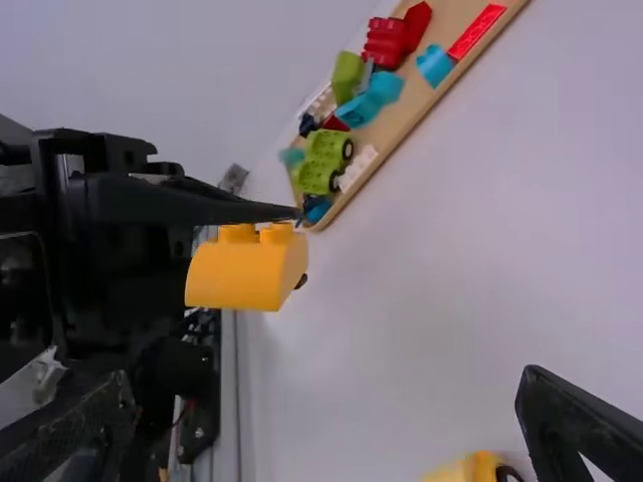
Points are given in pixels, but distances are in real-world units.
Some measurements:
Prompt: How far is the point at [98, 262] to the point at [366, 100]?
Response: about 0.436 m

Prompt: So how far away from us is the point at [97, 453] in this picture?
Response: about 0.083 m

Prompt: What's the depth to the point at [609, 53]?
Response: about 0.295 m

Prompt: Looking at this photo, what's the depth of the point at [366, 100]?
Response: about 0.517 m

